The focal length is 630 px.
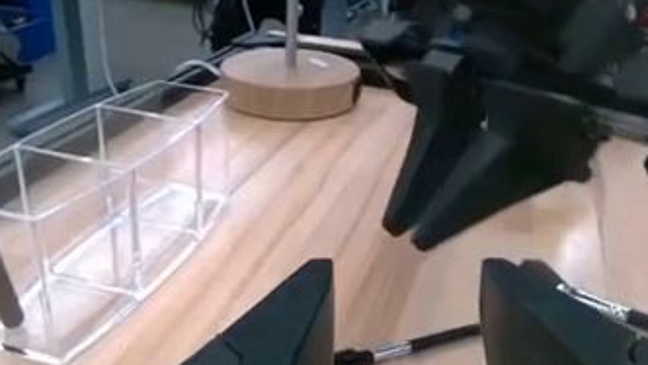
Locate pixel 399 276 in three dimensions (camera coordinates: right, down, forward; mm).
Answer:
(45, 55, 371)

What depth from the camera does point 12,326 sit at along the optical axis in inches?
12.16

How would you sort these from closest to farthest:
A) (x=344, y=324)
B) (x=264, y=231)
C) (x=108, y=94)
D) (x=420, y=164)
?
1. (x=420, y=164)
2. (x=344, y=324)
3. (x=264, y=231)
4. (x=108, y=94)

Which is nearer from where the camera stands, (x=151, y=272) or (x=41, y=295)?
(x=41, y=295)

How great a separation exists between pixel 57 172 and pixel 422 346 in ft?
0.962

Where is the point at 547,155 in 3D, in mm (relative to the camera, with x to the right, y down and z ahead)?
(94, -11, 260)

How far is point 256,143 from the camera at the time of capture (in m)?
0.535

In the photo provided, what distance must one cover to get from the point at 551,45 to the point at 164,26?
3.898 meters

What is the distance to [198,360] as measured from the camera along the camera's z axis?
71 mm

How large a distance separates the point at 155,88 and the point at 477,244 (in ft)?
1.104

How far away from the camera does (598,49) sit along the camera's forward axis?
0.821ft

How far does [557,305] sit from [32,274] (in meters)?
0.331

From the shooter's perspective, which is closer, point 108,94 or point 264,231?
point 264,231

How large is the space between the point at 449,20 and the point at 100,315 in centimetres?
22.4

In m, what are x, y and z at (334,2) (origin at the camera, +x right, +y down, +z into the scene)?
(0.041, -0.620, 2.181)

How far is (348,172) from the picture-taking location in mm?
492

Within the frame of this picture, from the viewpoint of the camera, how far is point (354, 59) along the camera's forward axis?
2.369 feet

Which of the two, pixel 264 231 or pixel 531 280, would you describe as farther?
pixel 264 231

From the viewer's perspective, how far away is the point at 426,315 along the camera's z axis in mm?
339

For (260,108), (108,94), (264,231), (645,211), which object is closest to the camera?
(264,231)

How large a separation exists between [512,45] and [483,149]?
44mm

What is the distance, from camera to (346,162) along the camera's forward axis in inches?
20.12

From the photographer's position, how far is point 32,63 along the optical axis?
3092 mm
